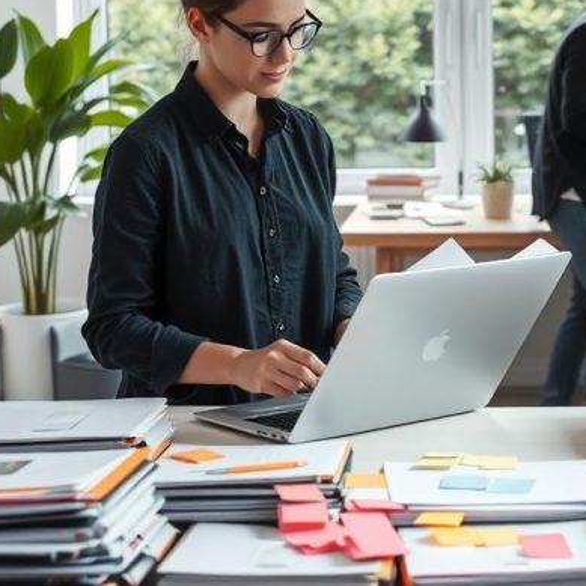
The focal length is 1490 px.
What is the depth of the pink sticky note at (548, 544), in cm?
160.4
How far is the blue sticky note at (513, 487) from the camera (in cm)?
178.2
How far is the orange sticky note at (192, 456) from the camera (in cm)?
184.2
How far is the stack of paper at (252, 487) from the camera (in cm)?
172.1
